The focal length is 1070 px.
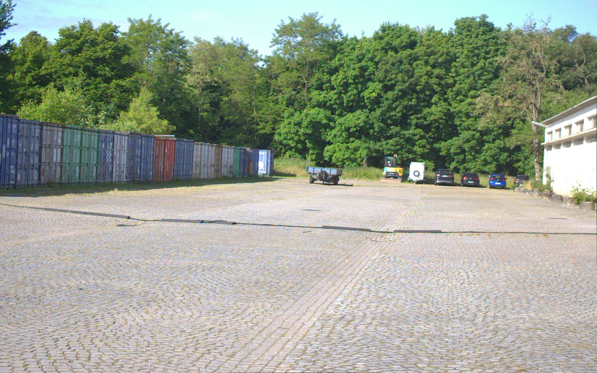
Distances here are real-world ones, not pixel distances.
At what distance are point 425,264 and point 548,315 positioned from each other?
6.09 meters

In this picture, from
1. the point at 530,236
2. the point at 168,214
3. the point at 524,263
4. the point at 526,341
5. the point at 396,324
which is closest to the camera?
the point at 526,341

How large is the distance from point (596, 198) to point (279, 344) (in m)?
43.1

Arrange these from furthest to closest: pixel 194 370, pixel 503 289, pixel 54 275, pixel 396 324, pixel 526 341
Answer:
pixel 503 289 > pixel 54 275 > pixel 396 324 > pixel 526 341 > pixel 194 370

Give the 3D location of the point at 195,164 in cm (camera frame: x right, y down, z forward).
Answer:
(-628, -114, 6650)

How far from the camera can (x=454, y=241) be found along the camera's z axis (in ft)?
76.9

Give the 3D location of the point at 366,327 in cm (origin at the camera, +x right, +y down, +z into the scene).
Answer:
(68, 139, 1034)

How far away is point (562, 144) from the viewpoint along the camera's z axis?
79831 mm

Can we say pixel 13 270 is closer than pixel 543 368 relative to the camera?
No

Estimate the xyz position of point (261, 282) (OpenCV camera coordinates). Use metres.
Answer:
(-0.44, 1.26, 13.56)

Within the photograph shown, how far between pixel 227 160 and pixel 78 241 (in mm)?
57948

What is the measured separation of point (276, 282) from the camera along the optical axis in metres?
13.7

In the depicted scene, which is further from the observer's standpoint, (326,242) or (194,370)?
(326,242)

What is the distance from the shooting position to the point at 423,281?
14.8m

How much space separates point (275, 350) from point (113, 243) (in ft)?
32.0

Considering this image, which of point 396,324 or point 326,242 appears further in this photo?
point 326,242

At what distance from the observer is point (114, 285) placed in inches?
476

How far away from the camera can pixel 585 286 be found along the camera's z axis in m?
14.5

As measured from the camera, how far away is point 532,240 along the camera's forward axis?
24.5 m

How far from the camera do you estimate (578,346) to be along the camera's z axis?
934 centimetres

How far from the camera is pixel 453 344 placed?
932cm

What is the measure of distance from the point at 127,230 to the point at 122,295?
10609 millimetres

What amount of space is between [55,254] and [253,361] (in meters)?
7.98
